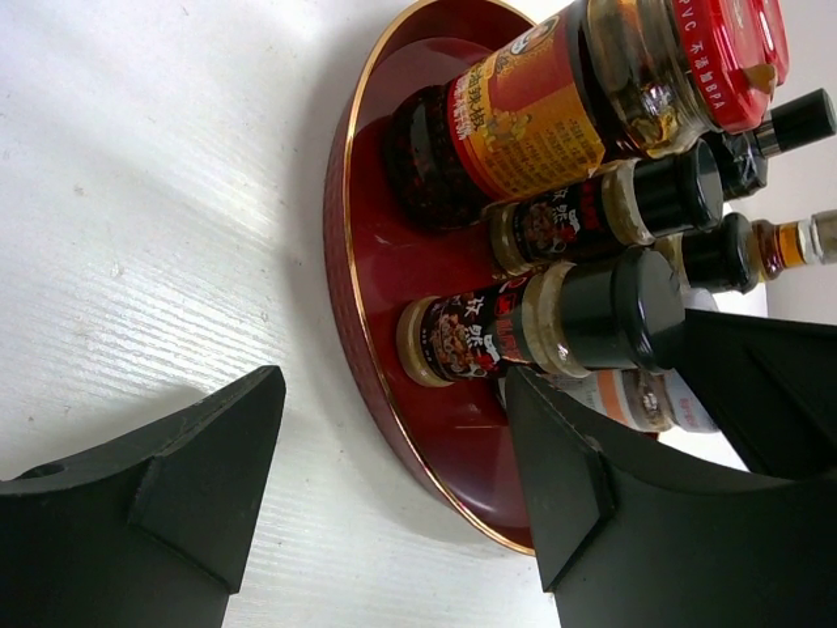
Query: What forward distance along the gripper's pointing direction separates the fingertips from the black-capped bottle at (637, 203)?
Result: 9.9 centimeters.
Query: How far to the left or right of where the gripper is pointing is the red-capped jar at (615, 81)?
Result: Right by 6.8 centimeters.
Query: Tell the distance of the fingers tips to the red tray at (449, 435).
Result: 9.7 centimeters.
Query: What is the lateral distance, with direction, from the gripper tips to the black-capped bottle at (637, 203)?
Result: Right by 10.5 centimeters.
Query: What's the distance from my viewpoint to the red-capped jar at (615, 81)?
Result: 15.6 centimeters.
